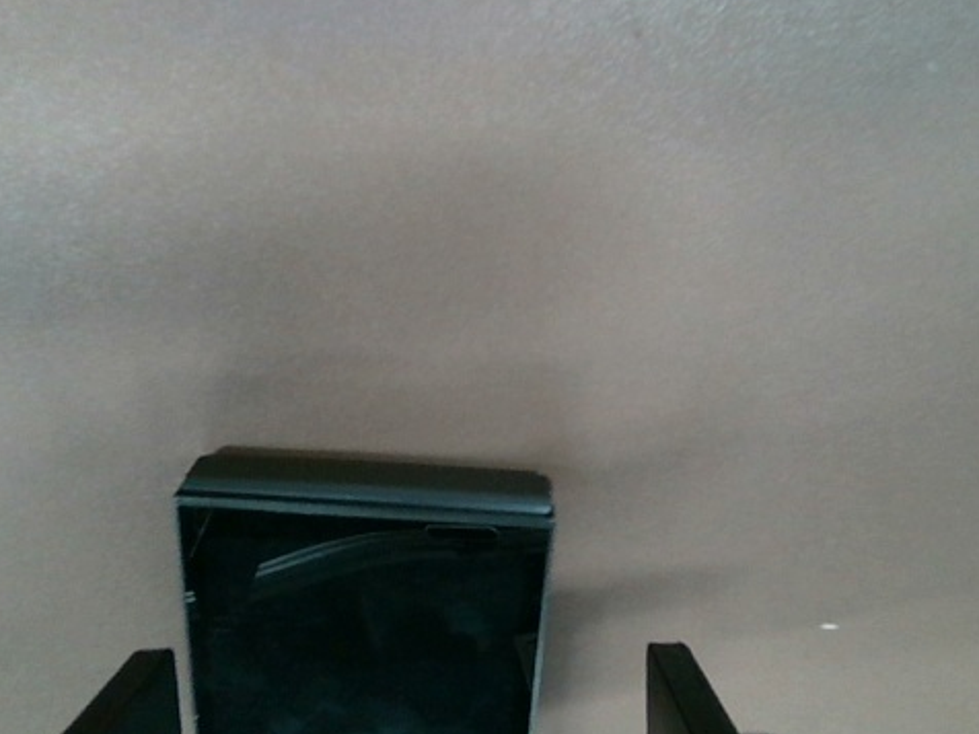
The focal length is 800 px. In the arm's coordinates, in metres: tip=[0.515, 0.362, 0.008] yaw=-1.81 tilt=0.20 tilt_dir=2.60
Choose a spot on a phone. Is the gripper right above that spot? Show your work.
Phone: at (363, 644)
Going straight down, the gripper lands at: (413, 660)
Gap right in the image ≈ -0.010 m
Gap up in the image ≈ 0.007 m
Image right, in the arm's axes = (cos(yaw), sin(yaw)) = (cos(-1.81), sin(-1.81)) = (-0.237, -0.972)
Image up, in the arm's axes = (-sin(yaw), cos(yaw)) = (0.972, -0.237)
Move = gap right * image right + gap up * image up = -0.010 * (-0.237, -0.972) + 0.007 * (0.972, -0.237) = (0.009, 0.008) m
New position = tip + move = (0.515, 0.362) + (0.009, 0.008) = (0.524, 0.370) m
Distance to move = sqrt(0.009^2 + 0.008^2) = 0.012 m
Lined up (within 0.02 m)? 0.012 < 0.02, so yes
